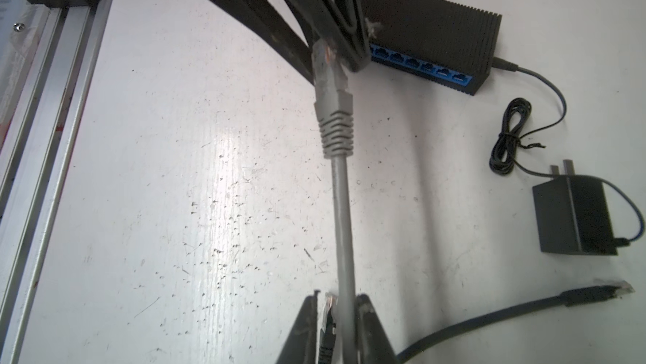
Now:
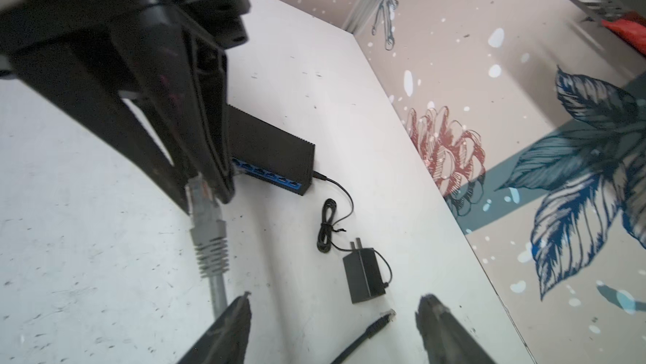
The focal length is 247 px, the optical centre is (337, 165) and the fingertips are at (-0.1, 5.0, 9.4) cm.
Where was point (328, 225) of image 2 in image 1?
[512, 137]
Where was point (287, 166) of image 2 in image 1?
[451, 51]
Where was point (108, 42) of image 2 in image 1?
out of view
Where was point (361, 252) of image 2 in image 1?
[573, 182]
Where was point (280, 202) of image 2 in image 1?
[439, 104]
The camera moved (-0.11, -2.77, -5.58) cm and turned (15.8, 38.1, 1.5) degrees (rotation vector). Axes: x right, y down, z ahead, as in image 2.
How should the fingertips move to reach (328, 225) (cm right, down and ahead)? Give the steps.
In image 1: (512, 137)
Lens distortion: small, but non-square pixels can throw off triangulation
Depth by eye ≈ 30.1 cm
Right of the camera ≈ -1.1 cm
Down from the camera ≈ 6.8 cm
Offset = (right, down, depth) - fingertips = (-1.1, 6.8, 30.1) - (-0.1, 5.0, 9.4) = (-1.0, 1.8, 20.7) cm
If I closed now, would that point be between the fingertips? no
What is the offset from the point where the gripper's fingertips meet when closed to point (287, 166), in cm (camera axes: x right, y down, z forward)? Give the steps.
In image 1: (451, 51)
Lens distortion: small, but non-square pixels can throw off triangulation
Depth by eye ≈ 29.9 cm
Right of the camera = (x - centre x) × depth / focal length = (287 - 337) × 29.9 / 247 = -6.1 cm
Down from the camera = (y - centre y) × depth / focal length = (166 - 165) × 29.9 / 247 = 0.1 cm
Offset = (right, down, depth) - fingertips = (-6.1, 0.1, 29.9) - (-0.1, 5.0, 9.4) = (-6.0, -4.9, 20.5) cm
If I closed now, would that point be between the fingertips? no
